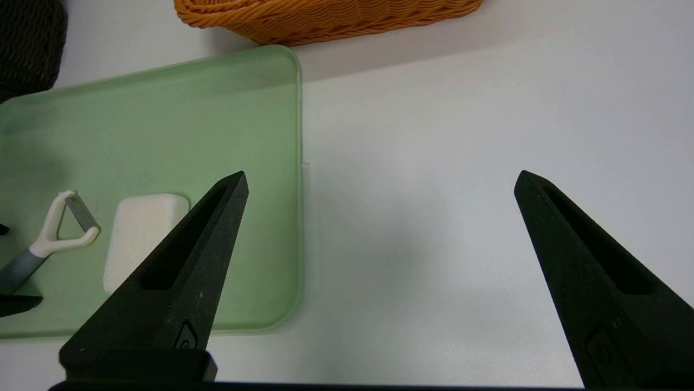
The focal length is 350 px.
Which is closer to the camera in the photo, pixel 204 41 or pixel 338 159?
pixel 338 159

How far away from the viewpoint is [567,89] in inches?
11.35

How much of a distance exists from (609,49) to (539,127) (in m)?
0.093

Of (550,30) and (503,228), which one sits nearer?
(503,228)

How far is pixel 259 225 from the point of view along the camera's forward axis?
308mm

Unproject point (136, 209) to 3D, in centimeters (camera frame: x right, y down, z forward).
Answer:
(-18.7, 1.1, 30.7)

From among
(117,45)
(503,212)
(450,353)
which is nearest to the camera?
(450,353)

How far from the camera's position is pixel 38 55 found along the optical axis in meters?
0.398

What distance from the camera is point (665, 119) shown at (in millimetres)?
265

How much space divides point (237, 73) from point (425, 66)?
191 millimetres

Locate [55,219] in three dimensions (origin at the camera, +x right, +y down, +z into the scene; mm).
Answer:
(-294, 22, 348)

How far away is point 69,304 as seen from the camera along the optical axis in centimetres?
32.3

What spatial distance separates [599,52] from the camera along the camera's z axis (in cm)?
29.2

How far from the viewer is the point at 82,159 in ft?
1.226

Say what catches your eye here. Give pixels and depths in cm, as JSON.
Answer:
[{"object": "tray", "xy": [246, 159], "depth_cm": 33.1}]

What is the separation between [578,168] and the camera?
0.877 ft

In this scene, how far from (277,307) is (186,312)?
22.2cm

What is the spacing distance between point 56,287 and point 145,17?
32.0 centimetres
